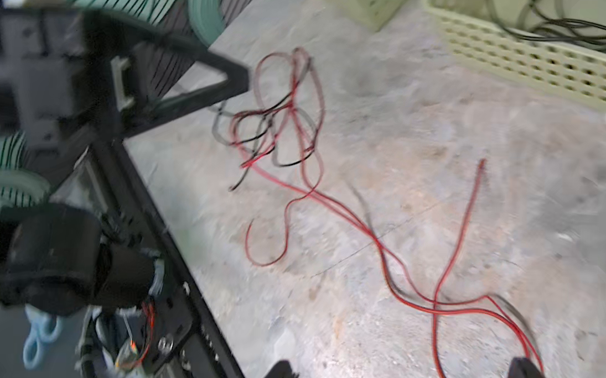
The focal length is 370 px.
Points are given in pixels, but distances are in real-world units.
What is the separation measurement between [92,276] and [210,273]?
104 mm

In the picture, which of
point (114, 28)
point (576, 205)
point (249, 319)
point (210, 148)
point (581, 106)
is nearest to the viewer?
point (114, 28)

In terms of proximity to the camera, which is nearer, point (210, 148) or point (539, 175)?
point (539, 175)

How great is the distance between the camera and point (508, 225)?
0.295 metres

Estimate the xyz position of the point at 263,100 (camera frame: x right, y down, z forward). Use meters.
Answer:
(-0.047, -0.112, 0.525)

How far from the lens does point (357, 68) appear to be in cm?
45.7

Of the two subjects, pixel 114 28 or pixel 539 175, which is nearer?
pixel 114 28

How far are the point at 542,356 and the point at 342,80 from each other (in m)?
0.347

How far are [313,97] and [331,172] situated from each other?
0.357ft

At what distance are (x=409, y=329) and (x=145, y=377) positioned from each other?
0.950ft

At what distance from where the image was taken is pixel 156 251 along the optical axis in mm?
506

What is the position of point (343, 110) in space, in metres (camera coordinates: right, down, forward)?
(0.052, -0.088, 0.443)

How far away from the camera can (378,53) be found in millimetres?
447

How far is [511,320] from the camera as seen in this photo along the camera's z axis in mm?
271

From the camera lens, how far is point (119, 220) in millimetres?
573

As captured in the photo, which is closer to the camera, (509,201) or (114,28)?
(114,28)

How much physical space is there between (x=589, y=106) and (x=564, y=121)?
2.5 centimetres

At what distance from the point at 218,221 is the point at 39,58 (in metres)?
0.285

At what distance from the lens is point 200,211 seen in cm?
50.7

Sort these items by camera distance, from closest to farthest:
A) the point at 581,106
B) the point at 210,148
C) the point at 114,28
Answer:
1. the point at 114,28
2. the point at 581,106
3. the point at 210,148

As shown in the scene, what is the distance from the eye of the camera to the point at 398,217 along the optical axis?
0.356 m

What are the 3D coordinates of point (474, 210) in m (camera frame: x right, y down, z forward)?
(0.157, 0.019, 0.317)

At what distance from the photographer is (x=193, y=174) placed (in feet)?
1.772
